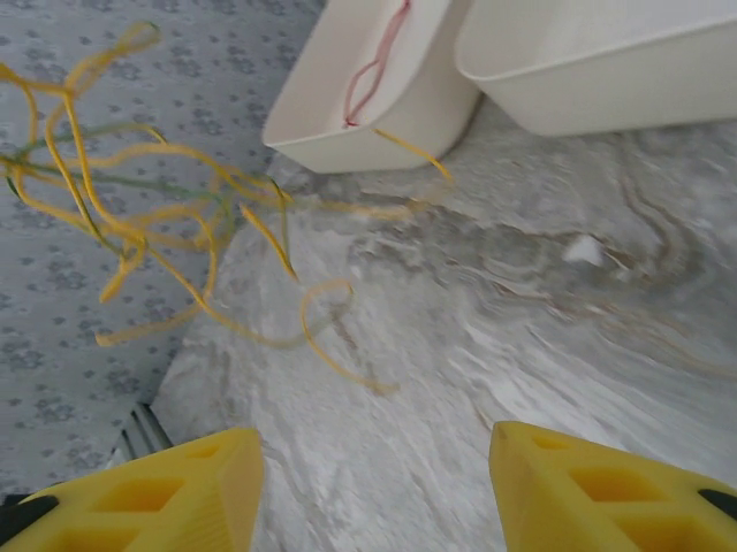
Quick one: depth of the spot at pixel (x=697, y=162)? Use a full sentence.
The distance between the camera and the spot at pixel (x=697, y=162) comes out to 23.0 cm.
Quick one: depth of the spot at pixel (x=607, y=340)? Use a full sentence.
The distance between the camera and the spot at pixel (x=607, y=340) comes out to 22.5 cm.
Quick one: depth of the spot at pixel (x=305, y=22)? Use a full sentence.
The distance between the camera and the spot at pixel (x=305, y=22) comes out to 76.1 cm.
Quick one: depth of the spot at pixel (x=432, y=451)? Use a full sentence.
The distance between the camera and the spot at pixel (x=432, y=451) comes out to 27.2 cm.
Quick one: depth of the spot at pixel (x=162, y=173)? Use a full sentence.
The distance between the camera and the spot at pixel (x=162, y=173) comes out to 65.5 cm.
